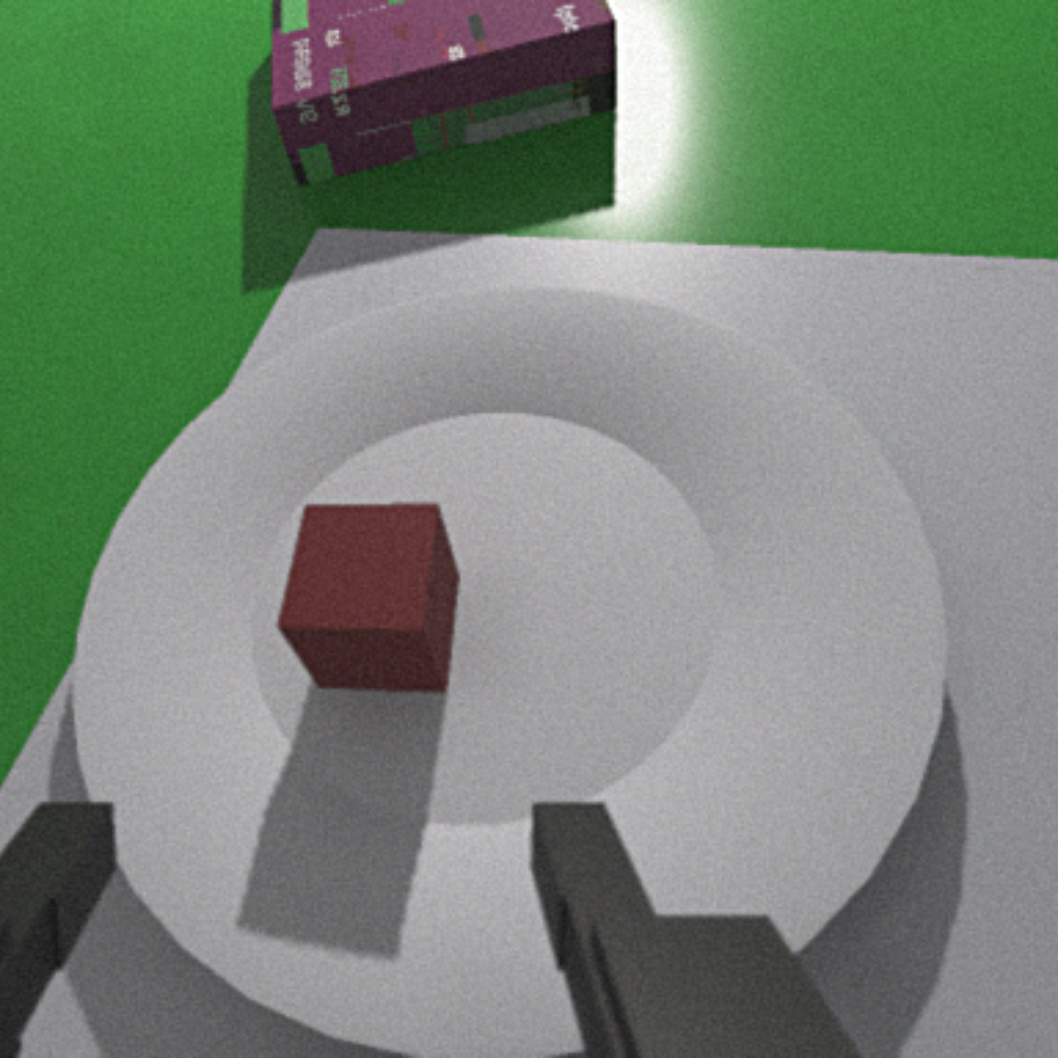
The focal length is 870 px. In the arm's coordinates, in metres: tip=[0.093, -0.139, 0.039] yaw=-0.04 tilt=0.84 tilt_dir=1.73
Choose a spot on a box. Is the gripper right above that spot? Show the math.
Box: at (431, 75)
Spot straight below the gripper: (417, 927)
Gap right in the image: about 0.014 m
Gap up in the image: about 0.311 m
Image right, in the arm's axes = (cos(yaw), sin(yaw)) = (cos(-0.04), sin(-0.04)) = (0.999, -0.040)
Image up, in the arm's axes = (-sin(yaw), cos(yaw)) = (0.040, 0.999)
Move = gap right * image right + gap up * image up = 0.014 * (0.999, -0.040) + 0.311 * (0.040, 0.999) = (0.026, 0.310) m
New position = tip + move = (0.093, -0.139) + (0.026, 0.310) = (0.119, 0.171) m
Length of the move = sqrt(0.026^2 + 0.310^2) = 0.311 m
Lined up (within 0.02 m)? 0.311 >= 0.02, so no
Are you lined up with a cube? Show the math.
Cube: at (373, 596)
Spot straight below the gripper: (417, 927)
Gap right in the image: about -0.005 m
Gap up in the image: about 0.069 m
Image right, in the arm's axes = (cos(yaw), sin(yaw)) = (cos(-0.04), sin(-0.04)) = (0.999, -0.040)
Image up, in the arm's axes = (-sin(yaw), cos(yaw)) = (0.040, 0.999)
Move = gap right * image right + gap up * image up = -0.005 * (0.999, -0.040) + 0.069 * (0.040, 0.999) = (-0.002, 0.069) m
New position = tip + move = (0.093, -0.139) + (-0.002, 0.069) = (0.091, -0.070) m
Length of the move = sqrt((-0.002)^2 + 0.069^2) = 0.069 m
Lined up (within 0.02 m)? 0.069 >= 0.02, so no
